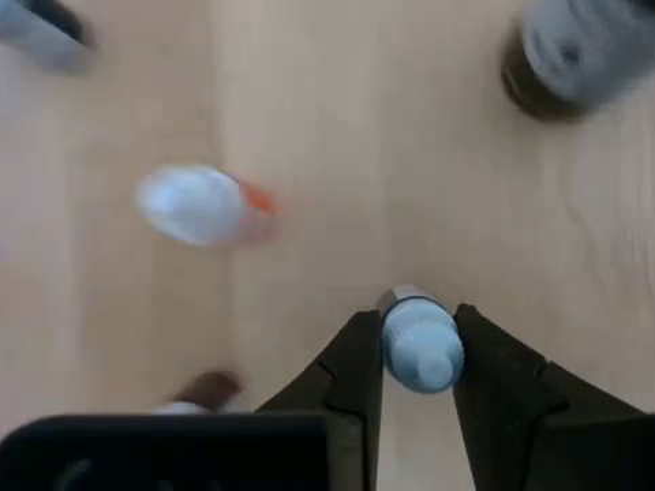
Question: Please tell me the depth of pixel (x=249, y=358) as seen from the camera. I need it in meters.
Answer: Estimated at 0.130 m.

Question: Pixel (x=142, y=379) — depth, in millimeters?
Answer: Roughly 132 mm.

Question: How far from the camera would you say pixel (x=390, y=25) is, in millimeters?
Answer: Its depth is about 128 mm.

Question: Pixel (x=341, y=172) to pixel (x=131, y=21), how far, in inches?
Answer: roughly 3.0 in

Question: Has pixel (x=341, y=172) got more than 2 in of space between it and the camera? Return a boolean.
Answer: true

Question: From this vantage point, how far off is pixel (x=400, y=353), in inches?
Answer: 3.3 in from the camera.

